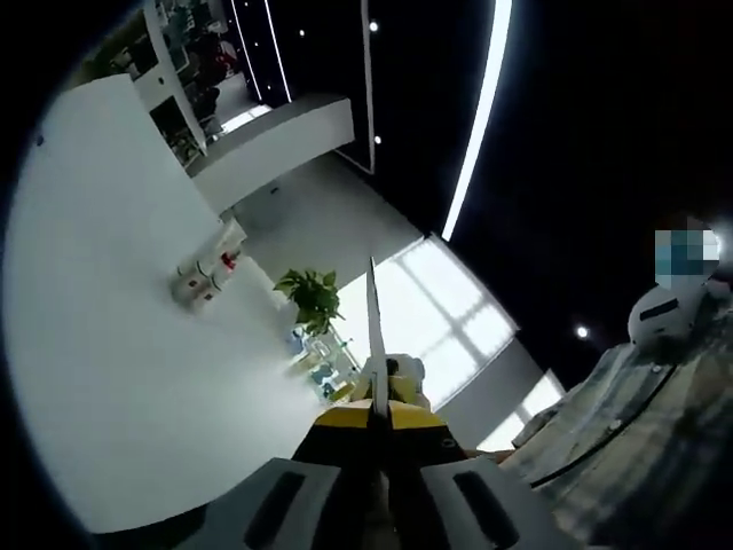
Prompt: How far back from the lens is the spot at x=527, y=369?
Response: About 242.6cm

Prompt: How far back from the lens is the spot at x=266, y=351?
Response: About 68.7cm

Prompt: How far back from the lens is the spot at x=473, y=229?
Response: About 264.7cm

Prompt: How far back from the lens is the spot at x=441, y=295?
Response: About 279.8cm

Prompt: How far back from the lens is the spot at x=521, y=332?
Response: About 258.1cm

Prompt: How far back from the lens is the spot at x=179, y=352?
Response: About 27.3cm

